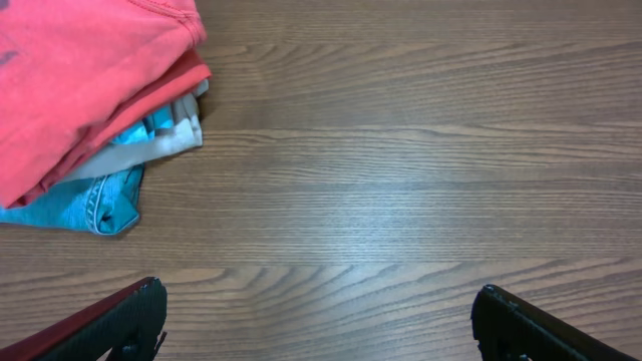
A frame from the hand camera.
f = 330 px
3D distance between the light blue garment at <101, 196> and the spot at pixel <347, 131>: 273 millimetres
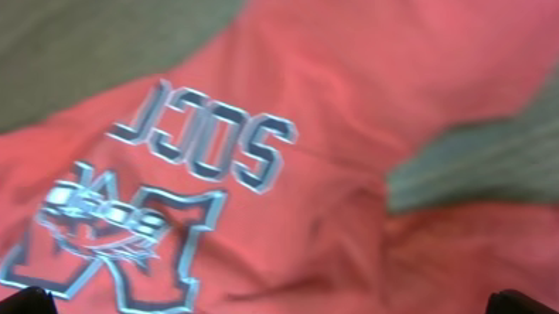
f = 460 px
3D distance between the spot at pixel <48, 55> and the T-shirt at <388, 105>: 250 millimetres
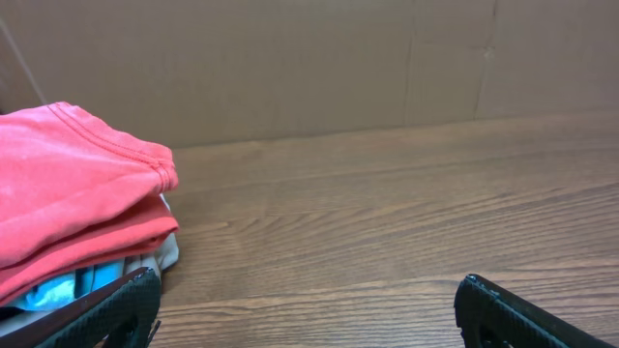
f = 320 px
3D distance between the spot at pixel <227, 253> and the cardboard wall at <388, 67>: 425 millimetres
